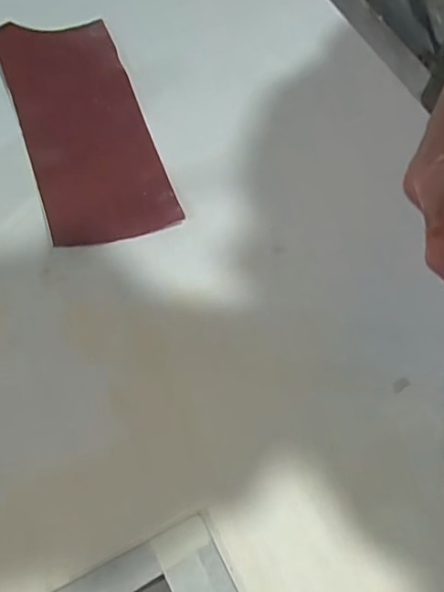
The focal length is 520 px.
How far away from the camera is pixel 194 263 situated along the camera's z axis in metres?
0.39

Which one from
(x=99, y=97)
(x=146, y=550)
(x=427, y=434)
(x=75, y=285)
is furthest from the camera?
(x=99, y=97)

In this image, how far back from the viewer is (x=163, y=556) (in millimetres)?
287

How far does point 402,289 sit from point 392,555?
7.06 inches

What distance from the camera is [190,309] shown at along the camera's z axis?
1.212 ft

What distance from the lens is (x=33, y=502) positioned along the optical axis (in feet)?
1.01

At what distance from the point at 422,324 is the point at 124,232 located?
22.6 cm

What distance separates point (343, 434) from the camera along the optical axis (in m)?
0.33

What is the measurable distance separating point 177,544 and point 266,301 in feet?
0.57

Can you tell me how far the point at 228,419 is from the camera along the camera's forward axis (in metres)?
0.33

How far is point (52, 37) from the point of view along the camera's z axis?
484 millimetres

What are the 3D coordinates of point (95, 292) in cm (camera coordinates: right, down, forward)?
(-9.2, -0.1, 37.4)

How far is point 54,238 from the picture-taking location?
0.38 metres

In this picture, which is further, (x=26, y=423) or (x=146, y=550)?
(x=26, y=423)

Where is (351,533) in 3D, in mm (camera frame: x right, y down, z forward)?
(78, 143, 299)

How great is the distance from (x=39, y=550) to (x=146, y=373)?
129 millimetres

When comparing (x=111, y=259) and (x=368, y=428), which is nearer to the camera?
(x=368, y=428)

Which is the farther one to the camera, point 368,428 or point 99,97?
point 99,97

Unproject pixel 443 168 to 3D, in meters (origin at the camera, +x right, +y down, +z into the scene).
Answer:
(0.115, -0.065, 0.281)

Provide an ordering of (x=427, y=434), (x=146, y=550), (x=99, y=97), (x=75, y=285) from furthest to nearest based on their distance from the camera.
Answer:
(x=99, y=97), (x=75, y=285), (x=427, y=434), (x=146, y=550)

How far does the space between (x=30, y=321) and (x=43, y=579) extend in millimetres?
171

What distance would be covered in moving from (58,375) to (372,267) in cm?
23.9

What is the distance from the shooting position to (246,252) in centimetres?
39.5
